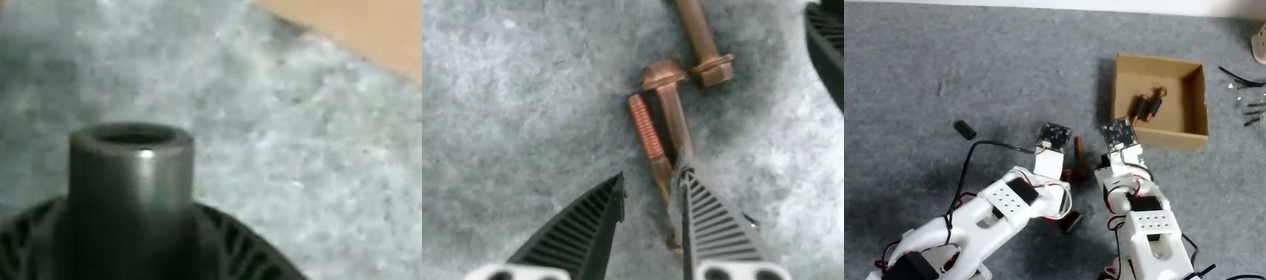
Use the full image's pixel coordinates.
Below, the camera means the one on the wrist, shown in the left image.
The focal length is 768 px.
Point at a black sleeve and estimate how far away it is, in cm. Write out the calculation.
Location: (132, 180)
Opposite edges: (53, 263), (200, 244)
Span in pixels = √((200 − 53)² + (263 − 244)²) = 148 px
True span ≈ 2.2 cm
Depth = focal length × true span / span in pixels = 768 × 2.2 / 148 = 11.4 cm
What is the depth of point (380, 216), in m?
0.154
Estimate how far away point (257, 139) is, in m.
0.153
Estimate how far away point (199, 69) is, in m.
0.155
